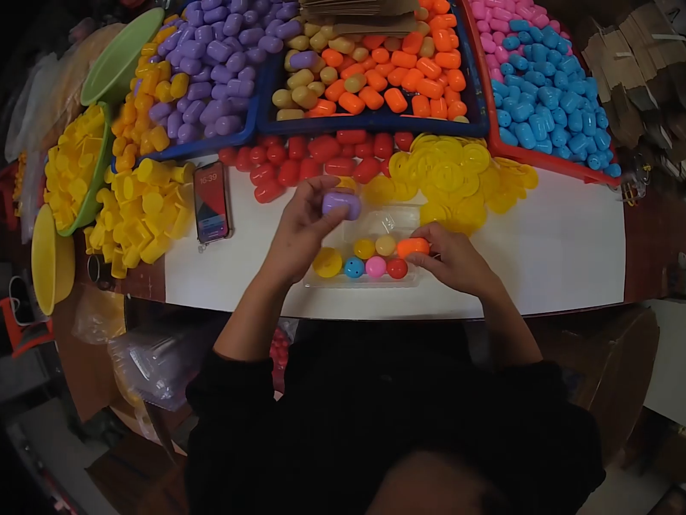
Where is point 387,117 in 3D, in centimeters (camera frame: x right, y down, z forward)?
(6.9, -23.6, 39.7)

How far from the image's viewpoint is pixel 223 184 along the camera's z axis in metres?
0.434

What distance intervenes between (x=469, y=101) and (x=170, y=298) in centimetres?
68.0

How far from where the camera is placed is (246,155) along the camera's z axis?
1.326 ft

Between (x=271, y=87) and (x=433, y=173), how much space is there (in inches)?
12.33

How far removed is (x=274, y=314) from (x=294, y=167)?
0.242 metres

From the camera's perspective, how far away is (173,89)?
1.011 feet

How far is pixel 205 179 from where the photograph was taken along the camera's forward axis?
17.12 inches

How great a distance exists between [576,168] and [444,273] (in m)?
0.388

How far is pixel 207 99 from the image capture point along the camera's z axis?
1.182 ft

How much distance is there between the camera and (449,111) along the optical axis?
1.263 feet

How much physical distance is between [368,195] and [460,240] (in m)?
0.177

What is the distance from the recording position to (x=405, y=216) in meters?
0.420

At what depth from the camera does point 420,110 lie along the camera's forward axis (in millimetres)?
398

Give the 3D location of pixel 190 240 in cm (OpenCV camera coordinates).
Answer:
(-29.5, -3.2, 44.6)

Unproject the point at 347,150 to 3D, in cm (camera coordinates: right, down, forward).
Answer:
(0.5, -17.3, 40.7)

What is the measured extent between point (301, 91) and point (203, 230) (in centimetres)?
29.2

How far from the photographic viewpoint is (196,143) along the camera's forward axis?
0.387m
